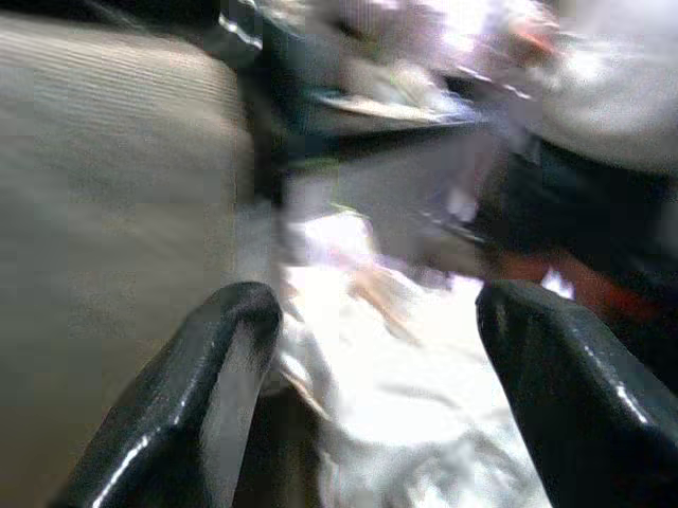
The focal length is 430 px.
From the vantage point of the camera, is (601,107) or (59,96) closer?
(59,96)

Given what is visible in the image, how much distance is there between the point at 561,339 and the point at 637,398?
0.045ft

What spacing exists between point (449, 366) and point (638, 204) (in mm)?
842

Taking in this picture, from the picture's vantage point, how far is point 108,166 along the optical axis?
124 mm

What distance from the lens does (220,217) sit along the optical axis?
169 mm

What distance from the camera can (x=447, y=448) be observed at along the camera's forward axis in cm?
28.8

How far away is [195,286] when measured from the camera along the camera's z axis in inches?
6.53

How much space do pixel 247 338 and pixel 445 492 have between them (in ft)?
0.870

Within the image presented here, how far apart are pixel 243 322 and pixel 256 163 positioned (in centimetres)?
13.4

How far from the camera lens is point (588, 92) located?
34.96 inches

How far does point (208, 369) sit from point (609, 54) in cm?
104.6

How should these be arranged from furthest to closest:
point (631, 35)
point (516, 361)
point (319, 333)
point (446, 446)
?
1. point (631, 35)
2. point (319, 333)
3. point (446, 446)
4. point (516, 361)

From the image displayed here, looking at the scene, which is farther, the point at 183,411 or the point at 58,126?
the point at 58,126

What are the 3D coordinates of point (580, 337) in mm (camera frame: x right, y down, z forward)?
(37, 13, 68)

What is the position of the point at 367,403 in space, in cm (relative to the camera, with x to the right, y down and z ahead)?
(1.5, 10.6, 30.3)

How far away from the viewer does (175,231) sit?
0.150 metres

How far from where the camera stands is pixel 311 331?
342mm

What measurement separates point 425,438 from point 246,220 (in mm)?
191

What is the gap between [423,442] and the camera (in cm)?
28.3

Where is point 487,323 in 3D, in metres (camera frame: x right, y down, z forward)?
(0.033, 0.016, 0.100)

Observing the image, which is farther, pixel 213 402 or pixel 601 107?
pixel 601 107

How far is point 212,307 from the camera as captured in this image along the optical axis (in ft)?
0.264

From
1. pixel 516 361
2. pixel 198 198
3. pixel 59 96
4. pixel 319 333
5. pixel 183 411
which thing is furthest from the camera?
pixel 319 333
